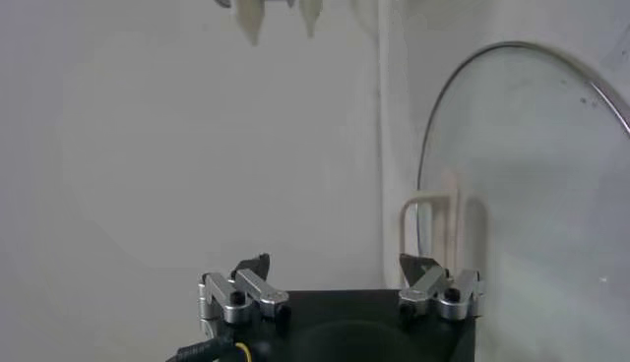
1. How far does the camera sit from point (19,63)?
Relative to the camera, point (19,63) sits at a depth of 59.4cm.
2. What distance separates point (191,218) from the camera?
Looking through the camera, point (191,218) is about 63.7cm away.
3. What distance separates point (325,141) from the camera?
Relative to the camera, point (325,141) sits at a depth of 61.6cm.
